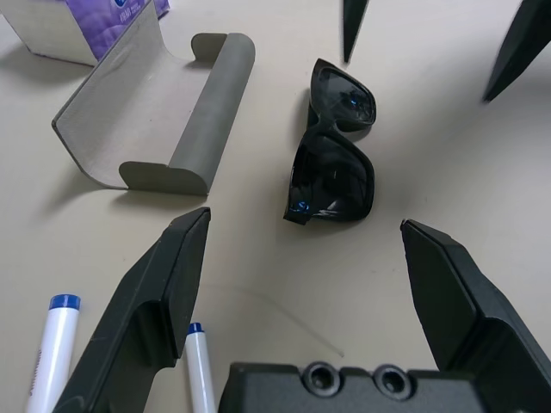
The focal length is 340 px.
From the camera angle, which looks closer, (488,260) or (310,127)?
(488,260)

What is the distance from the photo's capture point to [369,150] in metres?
0.242

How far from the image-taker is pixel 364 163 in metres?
0.220

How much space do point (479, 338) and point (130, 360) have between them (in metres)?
0.080

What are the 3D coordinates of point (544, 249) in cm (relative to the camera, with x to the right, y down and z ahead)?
(15.1, 2.3, 18.8)

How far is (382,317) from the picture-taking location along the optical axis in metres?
0.173

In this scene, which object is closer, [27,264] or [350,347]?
[350,347]

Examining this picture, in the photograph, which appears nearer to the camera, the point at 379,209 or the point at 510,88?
the point at 379,209

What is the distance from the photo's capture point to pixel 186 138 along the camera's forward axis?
0.219m

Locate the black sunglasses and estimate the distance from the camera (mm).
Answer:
(331, 159), 217 mm

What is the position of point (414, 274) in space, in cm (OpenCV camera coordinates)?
(4.7, 2.2, 11.3)

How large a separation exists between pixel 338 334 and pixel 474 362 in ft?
0.301

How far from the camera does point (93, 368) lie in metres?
0.063

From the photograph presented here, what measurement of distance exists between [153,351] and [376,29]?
354 millimetres

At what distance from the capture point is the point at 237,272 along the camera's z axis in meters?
0.193

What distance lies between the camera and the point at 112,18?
12.18 inches

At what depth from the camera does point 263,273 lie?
19.2 cm

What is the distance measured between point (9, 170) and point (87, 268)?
118 millimetres
